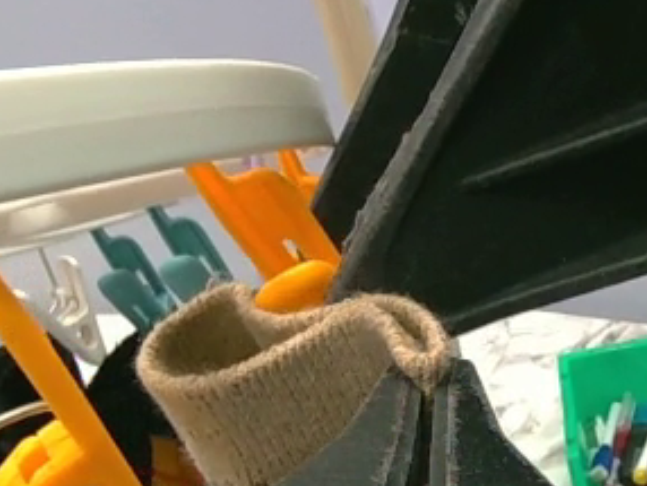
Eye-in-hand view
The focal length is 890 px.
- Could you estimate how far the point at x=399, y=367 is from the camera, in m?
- About 0.136 meters from the camera.
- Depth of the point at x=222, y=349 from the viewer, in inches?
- 6.3 inches, roughly.
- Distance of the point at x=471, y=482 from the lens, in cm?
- It's roughly 8.9 centimeters from the lens.
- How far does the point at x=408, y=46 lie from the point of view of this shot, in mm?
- About 214 millimeters from the camera.
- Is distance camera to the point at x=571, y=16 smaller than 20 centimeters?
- yep
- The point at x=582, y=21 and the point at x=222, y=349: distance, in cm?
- Around 8.3 centimeters, point to point.
